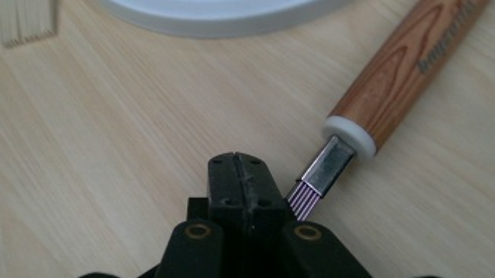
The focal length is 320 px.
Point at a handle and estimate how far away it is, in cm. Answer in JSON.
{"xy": [372, 109], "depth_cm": 11.3}
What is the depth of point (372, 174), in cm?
12.1
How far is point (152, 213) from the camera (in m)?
0.13
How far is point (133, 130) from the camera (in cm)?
14.3
